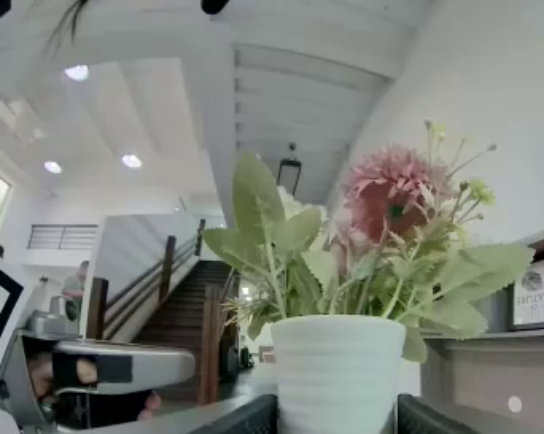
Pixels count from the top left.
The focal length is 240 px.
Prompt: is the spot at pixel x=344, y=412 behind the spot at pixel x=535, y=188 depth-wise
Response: no

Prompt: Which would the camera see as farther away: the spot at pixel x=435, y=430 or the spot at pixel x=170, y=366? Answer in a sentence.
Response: Between the spot at pixel x=435, y=430 and the spot at pixel x=170, y=366, the one lying at greater depth is the spot at pixel x=170, y=366.

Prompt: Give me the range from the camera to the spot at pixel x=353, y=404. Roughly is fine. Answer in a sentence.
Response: Seen from the camera, the spot at pixel x=353, y=404 lies at a depth of 2 inches.

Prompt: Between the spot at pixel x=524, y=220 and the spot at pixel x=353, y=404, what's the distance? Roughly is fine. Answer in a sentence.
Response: In the real scene, the spot at pixel x=524, y=220 and the spot at pixel x=353, y=404 are separated by 13 inches, point to point.

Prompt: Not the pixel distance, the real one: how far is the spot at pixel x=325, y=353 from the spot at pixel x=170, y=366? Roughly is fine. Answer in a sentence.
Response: Between the spot at pixel x=325, y=353 and the spot at pixel x=170, y=366, the distance is 6 inches.

